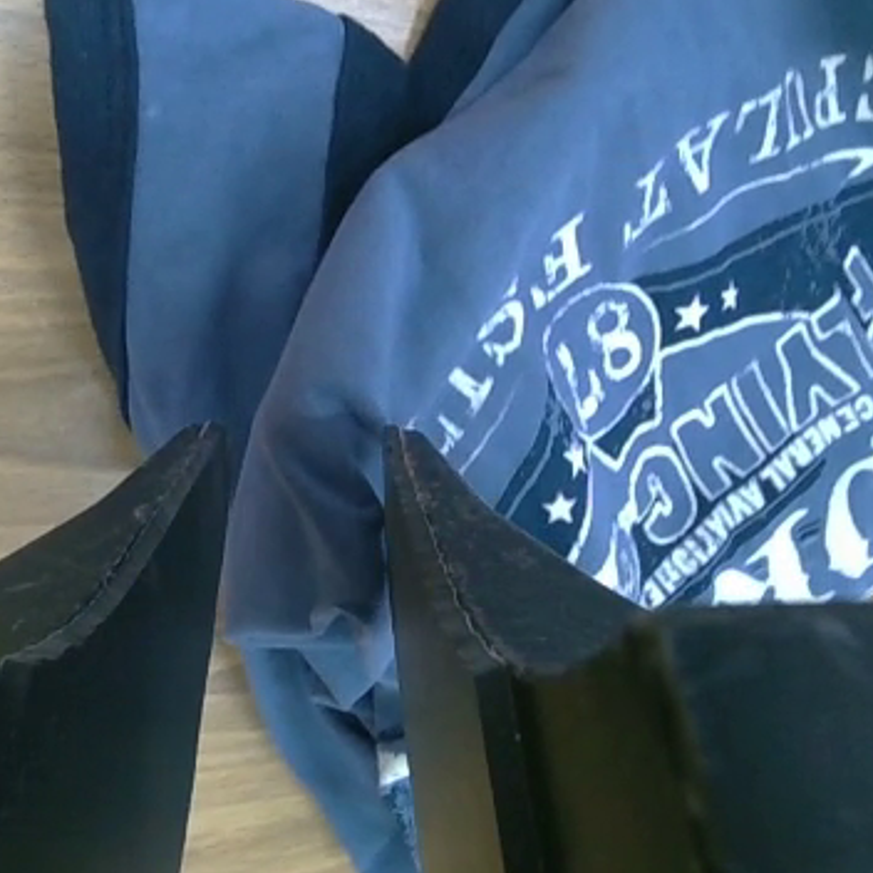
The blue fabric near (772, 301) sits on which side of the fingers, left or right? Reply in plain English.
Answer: Relative to the gripper, the blue fabric near (772, 301) is on the right.
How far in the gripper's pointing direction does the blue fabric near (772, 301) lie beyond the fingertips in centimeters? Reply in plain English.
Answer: Projected onto the approach axis, the distance from the fingertips to the blue fabric near (772, 301) comes to 7.3 cm.
